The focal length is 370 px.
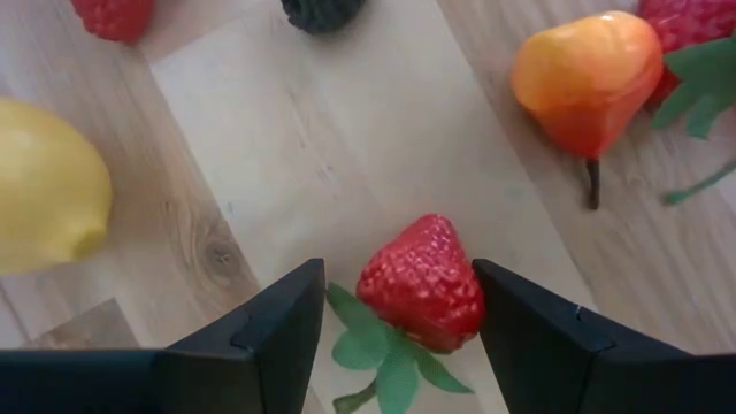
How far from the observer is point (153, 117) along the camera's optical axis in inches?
4.47

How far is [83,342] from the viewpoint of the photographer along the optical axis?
0.378 feet

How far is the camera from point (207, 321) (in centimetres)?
11.3

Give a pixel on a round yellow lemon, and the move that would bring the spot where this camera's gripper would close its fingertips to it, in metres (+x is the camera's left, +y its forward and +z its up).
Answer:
[46, 185], offset (0.087, -0.022, 0.025)

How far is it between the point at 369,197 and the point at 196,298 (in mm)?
61

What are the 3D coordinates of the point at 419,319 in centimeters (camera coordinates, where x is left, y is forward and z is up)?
(-1.1, 8.6, -2.5)

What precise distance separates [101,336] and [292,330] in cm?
8.3

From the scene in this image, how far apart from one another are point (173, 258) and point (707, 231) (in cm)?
15.6

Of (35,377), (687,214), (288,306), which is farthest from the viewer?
(687,214)

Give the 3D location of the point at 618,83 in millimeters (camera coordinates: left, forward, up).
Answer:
(-55, 81, 28)

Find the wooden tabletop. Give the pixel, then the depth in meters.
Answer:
(346, 173), 0.110 meters

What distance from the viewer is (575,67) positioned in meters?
0.081

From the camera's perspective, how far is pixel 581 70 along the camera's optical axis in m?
0.081

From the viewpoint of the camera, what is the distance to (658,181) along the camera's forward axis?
10.5 cm

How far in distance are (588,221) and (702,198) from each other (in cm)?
3.2

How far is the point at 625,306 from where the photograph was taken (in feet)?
0.347

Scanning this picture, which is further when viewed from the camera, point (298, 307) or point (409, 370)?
point (409, 370)

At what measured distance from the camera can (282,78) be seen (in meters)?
0.111

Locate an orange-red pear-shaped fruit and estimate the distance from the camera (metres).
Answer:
(587, 81), 0.081 metres

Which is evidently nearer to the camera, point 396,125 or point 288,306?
point 288,306
